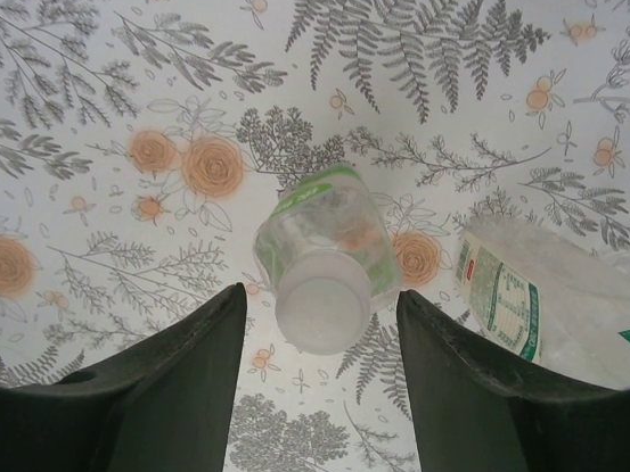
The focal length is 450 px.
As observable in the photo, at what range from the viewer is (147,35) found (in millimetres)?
280

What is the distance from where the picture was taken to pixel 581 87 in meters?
0.272

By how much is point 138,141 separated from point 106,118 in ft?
0.080

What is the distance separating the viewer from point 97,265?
1.055 ft

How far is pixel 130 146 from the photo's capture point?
29.8 cm

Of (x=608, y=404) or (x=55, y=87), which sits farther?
(x=55, y=87)

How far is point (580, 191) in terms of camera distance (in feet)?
0.948

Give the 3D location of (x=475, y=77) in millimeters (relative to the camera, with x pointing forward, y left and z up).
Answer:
(275, -100, 98)

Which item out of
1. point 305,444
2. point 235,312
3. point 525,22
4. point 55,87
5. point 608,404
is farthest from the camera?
point 305,444

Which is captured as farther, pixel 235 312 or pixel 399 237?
pixel 399 237

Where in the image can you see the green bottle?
[326, 234]

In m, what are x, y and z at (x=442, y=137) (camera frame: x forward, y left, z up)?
(0.285, -0.082, 0.063)

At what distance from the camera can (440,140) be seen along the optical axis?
286 mm

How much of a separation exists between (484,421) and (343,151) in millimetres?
239

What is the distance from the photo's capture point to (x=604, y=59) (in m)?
0.268

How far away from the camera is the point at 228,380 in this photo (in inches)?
4.88

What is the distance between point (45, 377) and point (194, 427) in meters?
0.324

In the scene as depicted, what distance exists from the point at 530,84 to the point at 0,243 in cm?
37.4
